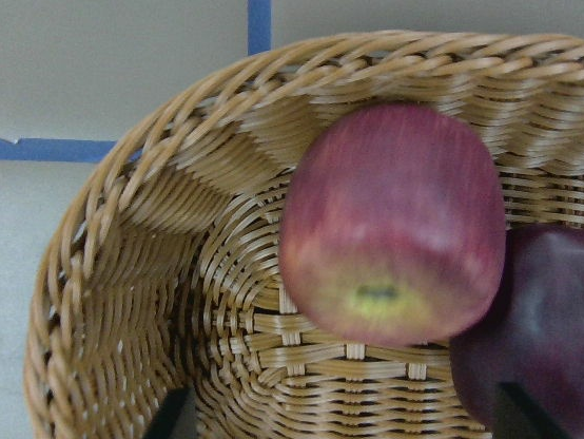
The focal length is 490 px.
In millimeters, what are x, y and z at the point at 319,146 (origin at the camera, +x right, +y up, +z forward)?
(10, 27, 178)

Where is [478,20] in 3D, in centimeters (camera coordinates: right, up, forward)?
(8.3, 8.9, 21.7)

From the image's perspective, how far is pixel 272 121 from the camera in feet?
0.563

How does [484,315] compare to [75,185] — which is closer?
[484,315]

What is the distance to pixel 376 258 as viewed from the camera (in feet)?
0.516

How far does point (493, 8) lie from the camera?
0.216 meters

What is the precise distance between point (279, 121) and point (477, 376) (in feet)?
0.387

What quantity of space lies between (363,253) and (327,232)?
1.4 centimetres

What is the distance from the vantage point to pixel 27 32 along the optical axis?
210 millimetres

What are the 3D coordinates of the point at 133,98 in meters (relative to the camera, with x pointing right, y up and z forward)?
(-0.069, 0.053, 0.216)

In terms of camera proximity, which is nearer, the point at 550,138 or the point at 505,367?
the point at 505,367

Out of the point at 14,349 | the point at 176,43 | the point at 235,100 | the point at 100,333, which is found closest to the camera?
the point at 235,100

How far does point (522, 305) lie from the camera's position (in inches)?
6.65

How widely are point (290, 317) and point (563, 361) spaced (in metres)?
0.114

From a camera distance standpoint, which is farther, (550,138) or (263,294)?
(263,294)

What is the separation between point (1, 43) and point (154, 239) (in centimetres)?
10.9

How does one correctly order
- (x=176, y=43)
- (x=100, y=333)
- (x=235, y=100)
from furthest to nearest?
(x=176, y=43)
(x=100, y=333)
(x=235, y=100)

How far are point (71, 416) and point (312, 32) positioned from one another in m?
0.180

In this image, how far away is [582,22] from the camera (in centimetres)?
21.8

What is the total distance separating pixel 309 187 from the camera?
0.170 m

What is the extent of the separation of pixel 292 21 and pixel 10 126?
0.131m

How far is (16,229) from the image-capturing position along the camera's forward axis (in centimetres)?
22.4

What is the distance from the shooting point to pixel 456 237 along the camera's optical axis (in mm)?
156
